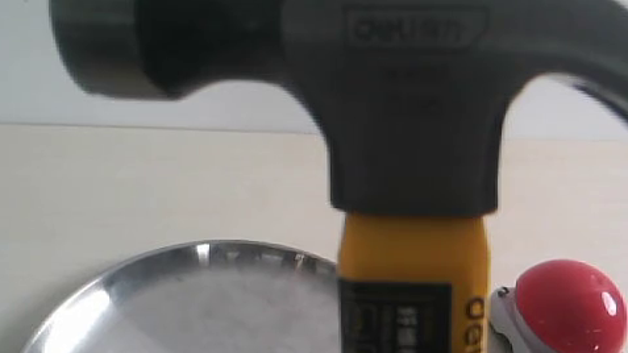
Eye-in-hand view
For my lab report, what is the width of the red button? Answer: 3.5in
